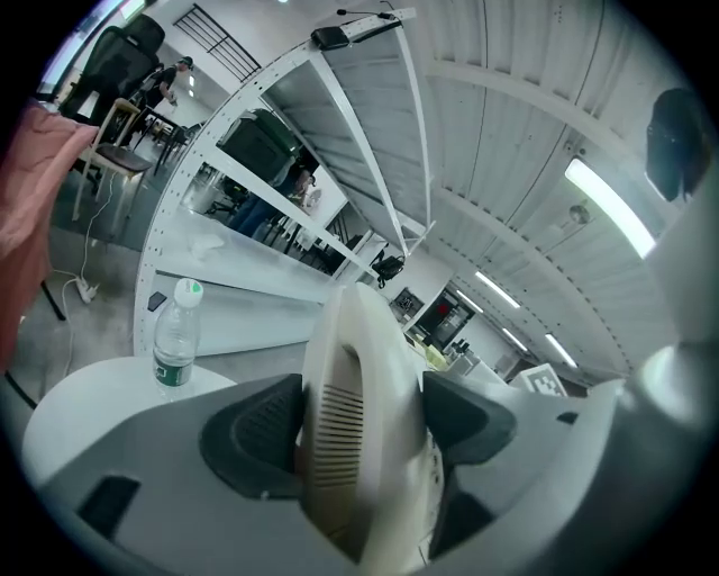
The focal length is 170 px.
Comparing the spot at x=473, y=251 and the spot at x=220, y=277, the more distant object is the spot at x=473, y=251.
Measured from the camera, the spot at x=297, y=295 is 100 cm away.
Comparing how far the spot at x=408, y=266 and the spot at x=378, y=141 are from the camera, the nearer is the spot at x=378, y=141.
In camera coordinates, the spot at x=352, y=273 has a depth of 223 cm.
In camera coordinates, the spot at x=428, y=322 has a depth of 557 cm.
